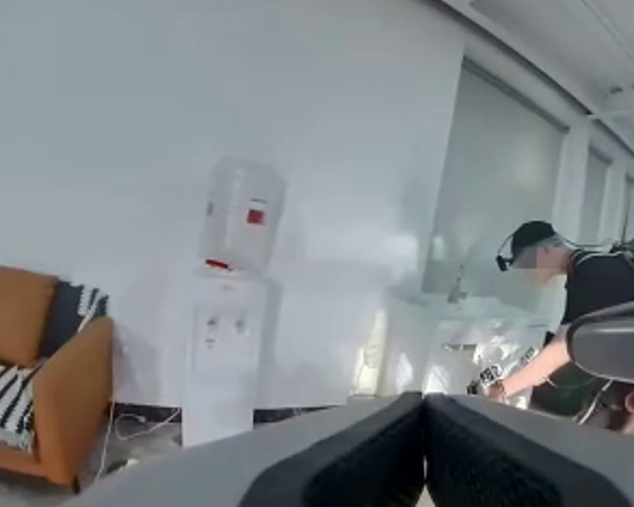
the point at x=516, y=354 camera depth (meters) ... 1.7
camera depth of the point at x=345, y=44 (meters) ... 1.7
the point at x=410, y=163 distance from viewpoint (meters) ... 1.9
